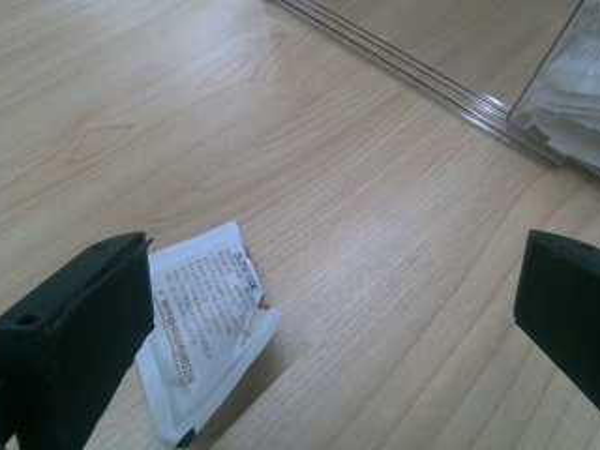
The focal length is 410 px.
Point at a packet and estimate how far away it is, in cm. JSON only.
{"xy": [210, 336], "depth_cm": 12.9}
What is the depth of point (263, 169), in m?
0.17
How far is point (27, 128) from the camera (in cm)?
18.5
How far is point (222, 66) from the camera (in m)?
0.21
